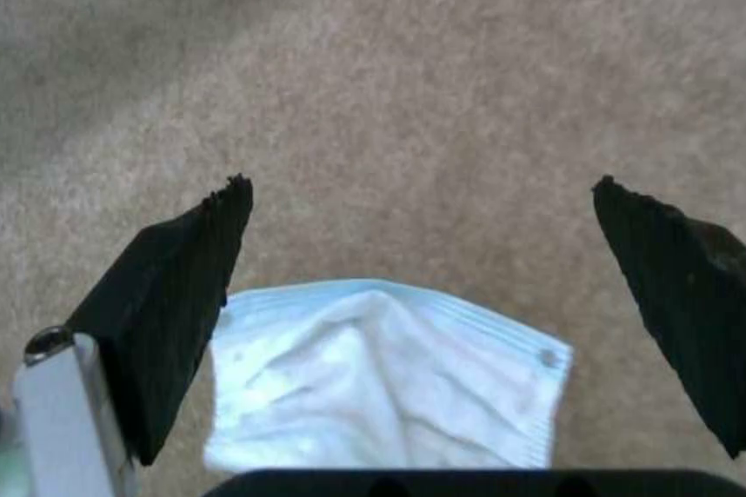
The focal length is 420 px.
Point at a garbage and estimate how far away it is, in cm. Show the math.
Pixel: (384, 377)
Endpoints: (213, 377), (569, 371)
Span in the image = √((569 - 213)² + (377 - 371)²) = 356 px
True span ≈ 16.9 cm
Distance from the camera = focal length × true span / span in the image = 420 × 16.9 / 356 = 19.9 cm
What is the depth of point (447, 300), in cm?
20.5
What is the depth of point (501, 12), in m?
0.297
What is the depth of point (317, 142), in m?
0.261
